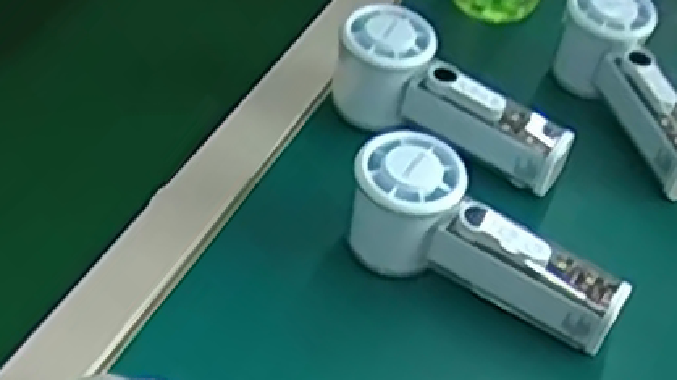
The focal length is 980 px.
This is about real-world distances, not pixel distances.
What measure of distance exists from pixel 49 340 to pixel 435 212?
201mm

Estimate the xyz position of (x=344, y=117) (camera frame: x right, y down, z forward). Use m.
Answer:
(0.004, -0.045, 0.614)

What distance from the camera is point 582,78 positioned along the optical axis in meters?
0.632

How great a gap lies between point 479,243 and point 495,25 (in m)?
0.279

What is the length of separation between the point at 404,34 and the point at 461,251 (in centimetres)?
15.3

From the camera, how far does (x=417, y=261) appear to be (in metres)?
0.511

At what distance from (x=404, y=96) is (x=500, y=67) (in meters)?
0.212

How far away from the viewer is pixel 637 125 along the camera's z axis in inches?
23.40

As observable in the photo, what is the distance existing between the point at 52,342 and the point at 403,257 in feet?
0.591

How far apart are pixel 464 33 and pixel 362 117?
0.199 m

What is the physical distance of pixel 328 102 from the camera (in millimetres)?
618

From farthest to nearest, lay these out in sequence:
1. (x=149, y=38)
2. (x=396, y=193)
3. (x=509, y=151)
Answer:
(x=149, y=38), (x=509, y=151), (x=396, y=193)

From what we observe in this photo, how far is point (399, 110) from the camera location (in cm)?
59.3

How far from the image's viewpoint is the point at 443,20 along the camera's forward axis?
0.769 m

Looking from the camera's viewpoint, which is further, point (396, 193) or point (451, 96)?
point (451, 96)

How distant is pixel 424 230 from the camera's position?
0.495 meters

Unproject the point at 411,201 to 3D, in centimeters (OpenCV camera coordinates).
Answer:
(3.6, 0.6, 48.4)

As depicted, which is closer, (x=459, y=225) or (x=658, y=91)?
(x=459, y=225)

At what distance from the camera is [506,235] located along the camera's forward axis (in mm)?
491

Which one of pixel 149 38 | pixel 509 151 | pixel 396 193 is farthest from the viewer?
pixel 149 38

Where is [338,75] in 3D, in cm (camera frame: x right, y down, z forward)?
(0.0, -7.0, 60.3)

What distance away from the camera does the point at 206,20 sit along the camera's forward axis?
3.911 feet
